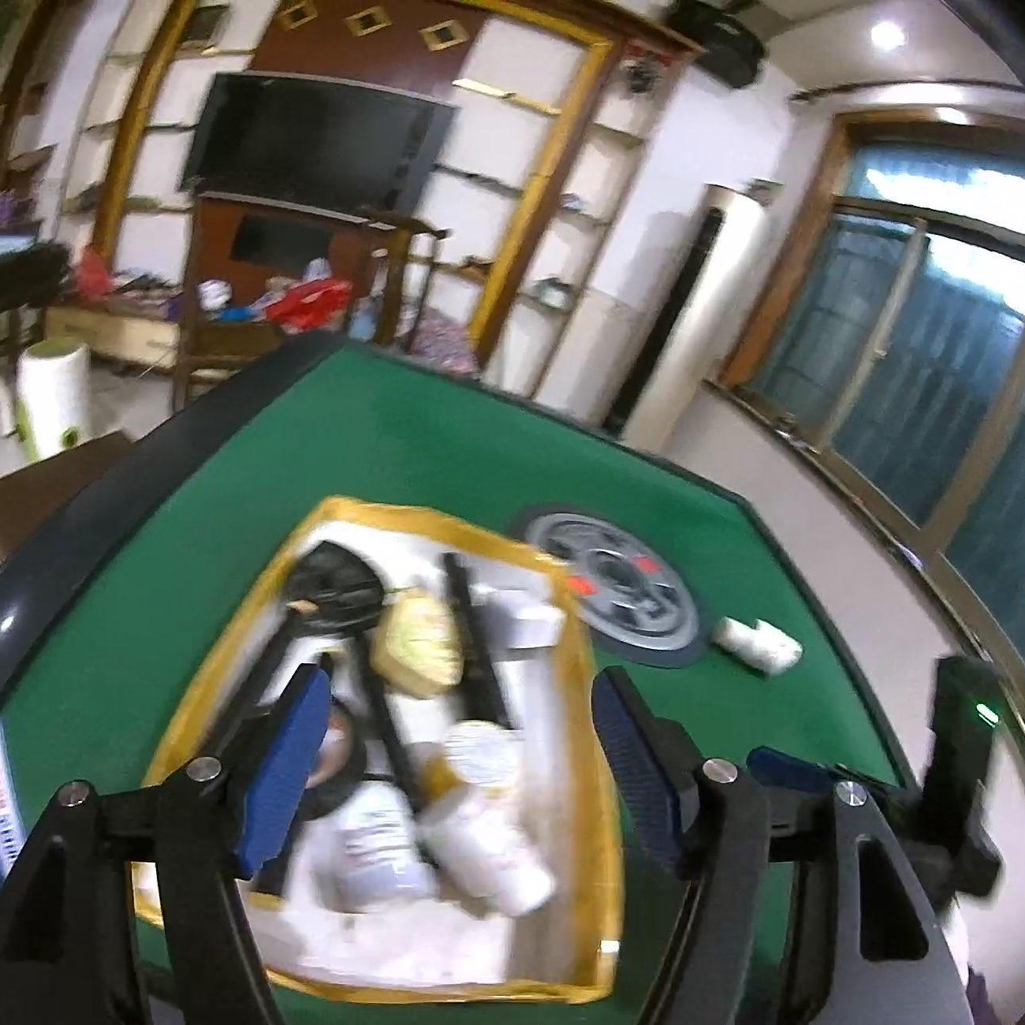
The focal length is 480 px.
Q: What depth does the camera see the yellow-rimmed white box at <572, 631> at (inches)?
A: 11.9 inches
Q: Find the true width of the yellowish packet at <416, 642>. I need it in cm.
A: 5.5 centimetres
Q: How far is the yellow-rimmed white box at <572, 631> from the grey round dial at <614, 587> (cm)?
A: 16.0 centimetres
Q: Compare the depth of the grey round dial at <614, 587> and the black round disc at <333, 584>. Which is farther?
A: the grey round dial
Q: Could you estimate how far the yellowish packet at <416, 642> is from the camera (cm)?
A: 26.5 centimetres
